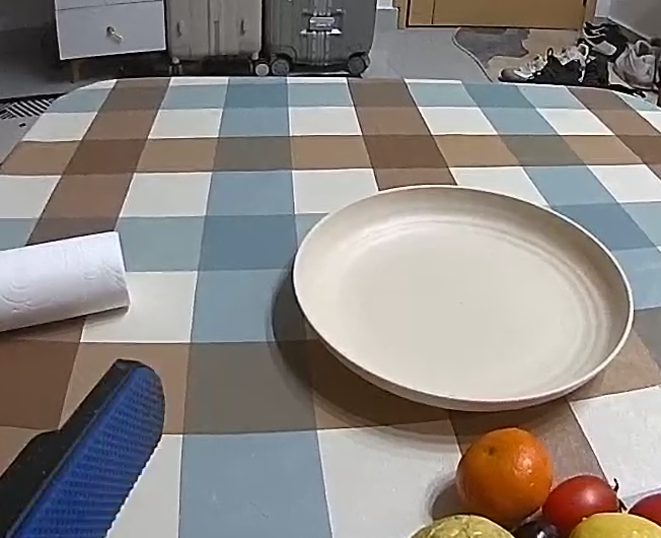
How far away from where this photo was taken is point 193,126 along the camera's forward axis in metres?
0.567

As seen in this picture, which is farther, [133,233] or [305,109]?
[305,109]

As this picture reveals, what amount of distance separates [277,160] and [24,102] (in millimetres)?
1632

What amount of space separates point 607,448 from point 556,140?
36.8 cm

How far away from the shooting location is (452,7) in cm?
248.9

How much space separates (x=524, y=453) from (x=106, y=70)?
1967 millimetres

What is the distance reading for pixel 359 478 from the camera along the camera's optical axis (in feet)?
0.911

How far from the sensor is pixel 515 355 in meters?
0.338

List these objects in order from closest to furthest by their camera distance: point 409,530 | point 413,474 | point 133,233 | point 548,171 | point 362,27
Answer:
1. point 409,530
2. point 413,474
3. point 133,233
4. point 548,171
5. point 362,27

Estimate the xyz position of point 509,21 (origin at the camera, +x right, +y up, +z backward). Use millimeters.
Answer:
(796, 1112, -2580)

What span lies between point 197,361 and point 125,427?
233 millimetres

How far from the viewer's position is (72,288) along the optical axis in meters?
0.334

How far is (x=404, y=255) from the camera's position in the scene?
405mm

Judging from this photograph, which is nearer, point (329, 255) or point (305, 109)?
point (329, 255)

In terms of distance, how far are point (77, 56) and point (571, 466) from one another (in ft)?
6.292

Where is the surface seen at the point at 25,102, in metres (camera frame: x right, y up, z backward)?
(-0.992, 0.493, -1.781)

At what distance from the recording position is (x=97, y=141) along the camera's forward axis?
0.538 m

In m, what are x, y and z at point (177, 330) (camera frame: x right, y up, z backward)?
(-0.088, -0.036, -0.353)

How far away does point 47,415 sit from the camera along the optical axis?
0.969 feet

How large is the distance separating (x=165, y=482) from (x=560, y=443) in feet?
0.625

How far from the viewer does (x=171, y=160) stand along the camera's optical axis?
0.511 metres

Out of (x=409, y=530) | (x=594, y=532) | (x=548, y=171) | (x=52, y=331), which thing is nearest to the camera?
(x=594, y=532)

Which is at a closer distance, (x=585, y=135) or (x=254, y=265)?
(x=254, y=265)
